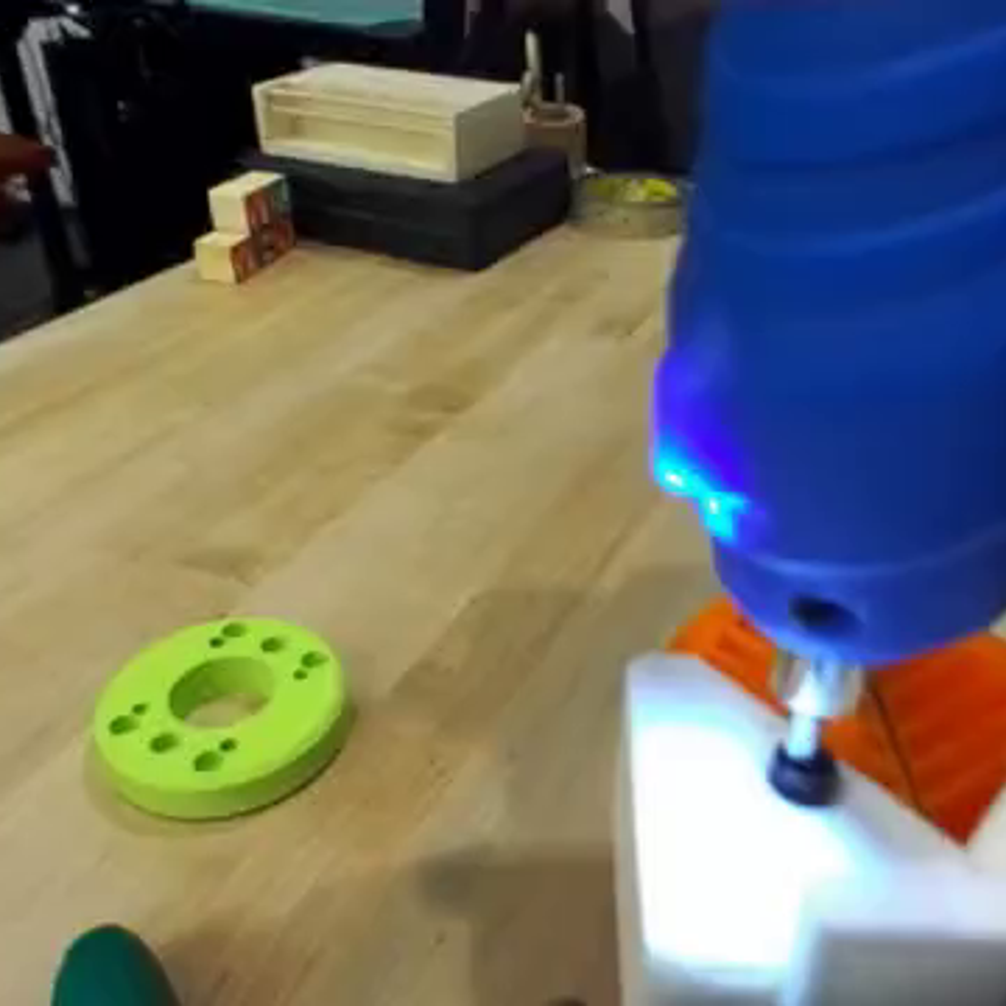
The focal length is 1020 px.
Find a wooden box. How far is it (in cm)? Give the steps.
Pixel: (403, 124)
Opposite edges: (256, 105), (525, 139)
Size in the image = √((525 − 256)² + (139 − 105)²) = 271 px
Actual size ≈ 21.8 cm
Distance from the camera = focal length × actual size ÷ size in the image = 1020 × 21.8 ÷ 271 = 82.1 cm
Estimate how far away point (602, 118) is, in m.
1.35
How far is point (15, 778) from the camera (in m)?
0.36
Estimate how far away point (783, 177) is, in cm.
9.8
